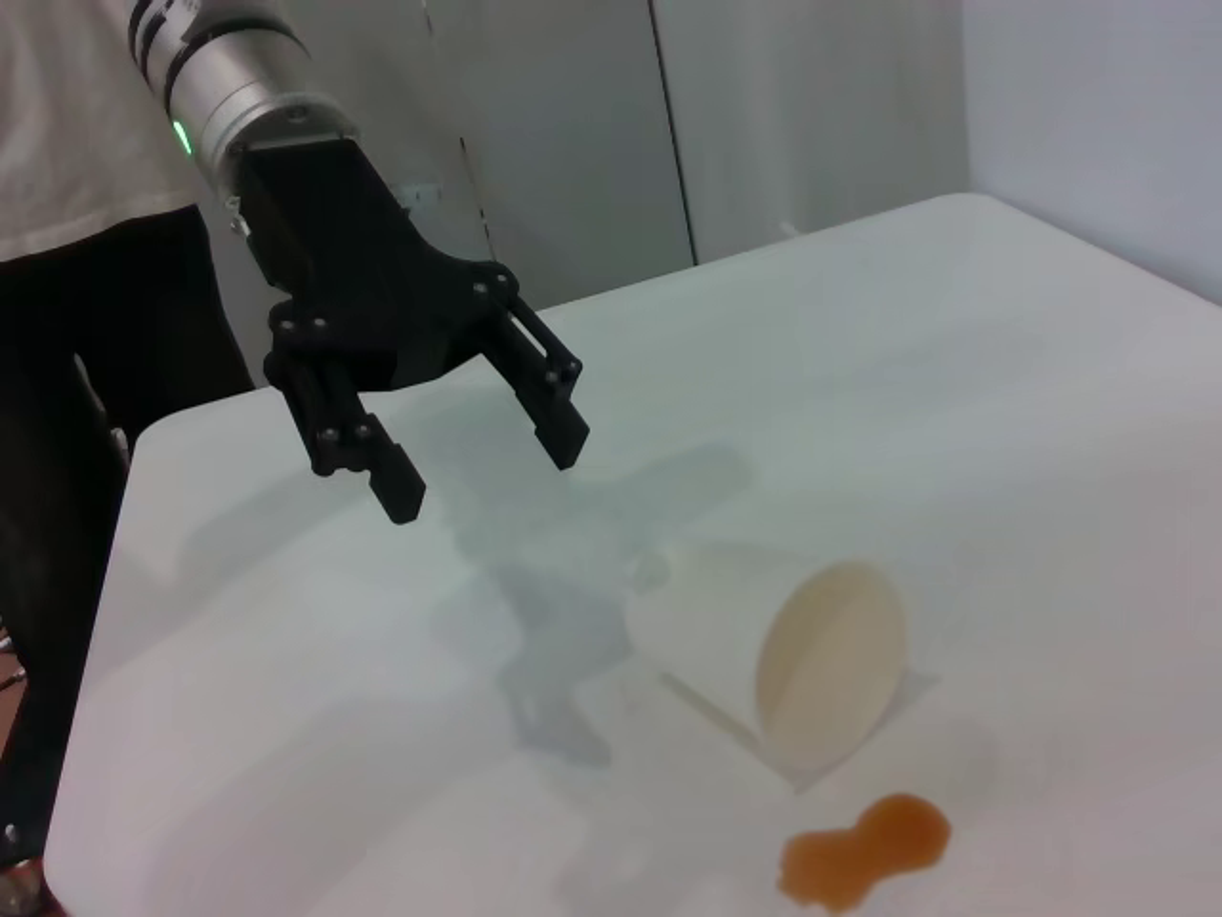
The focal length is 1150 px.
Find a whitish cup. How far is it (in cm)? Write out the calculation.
Pixel: (791, 644)
Opposite edges: (631, 635), (901, 676)
Size in pixels = √((901 − 631)² + (676 − 635)²) = 273 px
Physical size ≈ 11.1 cm
Depth = focal length × physical size / size in pixels = 1150 × 11.1 / 273 = 46.8 cm
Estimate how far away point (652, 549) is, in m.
0.534
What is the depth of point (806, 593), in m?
0.485
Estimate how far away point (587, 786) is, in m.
0.415
